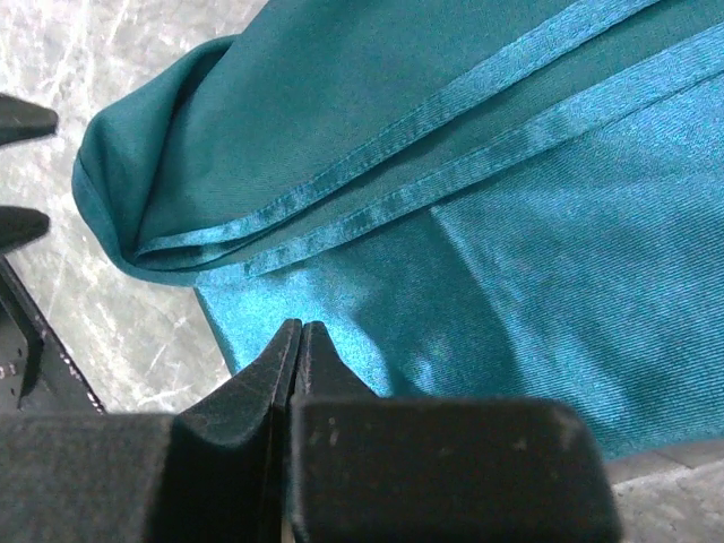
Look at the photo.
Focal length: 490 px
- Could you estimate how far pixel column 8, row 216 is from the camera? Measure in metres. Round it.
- Close to 0.17 metres.
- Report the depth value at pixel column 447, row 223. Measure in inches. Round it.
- 6 inches, roughly.
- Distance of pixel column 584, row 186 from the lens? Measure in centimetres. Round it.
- It's roughly 12 centimetres from the lens.
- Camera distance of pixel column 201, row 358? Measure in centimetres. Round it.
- Maybe 22 centimetres.
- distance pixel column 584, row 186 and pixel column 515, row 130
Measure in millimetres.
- I'd say 21 millimetres.
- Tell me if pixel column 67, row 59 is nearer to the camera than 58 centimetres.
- yes
